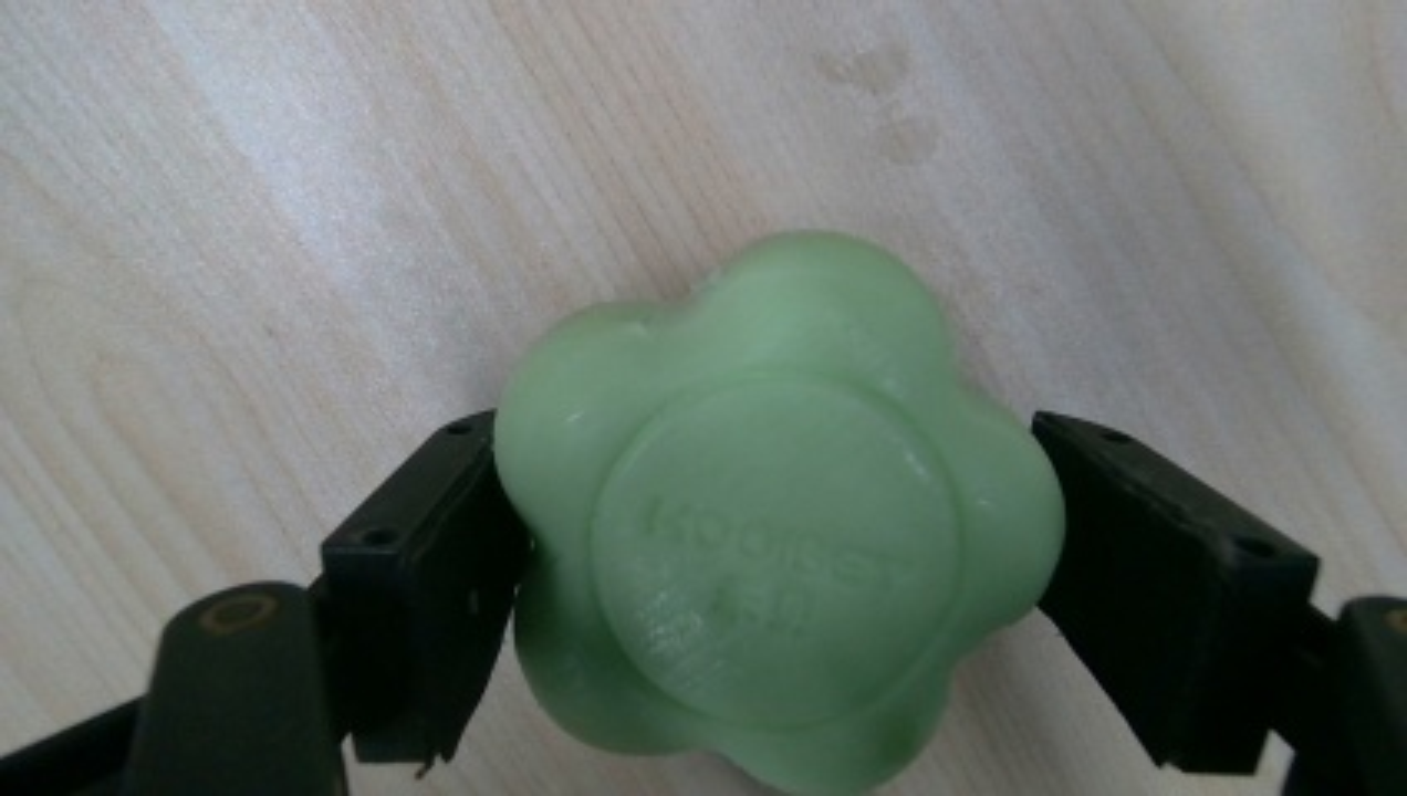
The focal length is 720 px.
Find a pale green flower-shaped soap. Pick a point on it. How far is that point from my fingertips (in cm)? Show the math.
Where the fingertips would meet: pixel (759, 439), depth ≈ 11.2 cm
Pale green flower-shaped soap: pixel (788, 505), depth ≈ 6.0 cm
Ahead = object depth - fingertip depth = 6.0 - 11.2 = -5.2 cm
Right of the fingertips ≈ -0.2 cm
Down from the fingertips ≈ 0.2 cm
Total distance = sqrt(ahead^2 + right^2 + down^2) = sqrt((-5.2)^2 + (-0.2)^2 + 0.2^2) = 5.2 cm
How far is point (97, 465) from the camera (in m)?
0.106
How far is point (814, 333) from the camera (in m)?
0.060
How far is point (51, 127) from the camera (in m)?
0.099
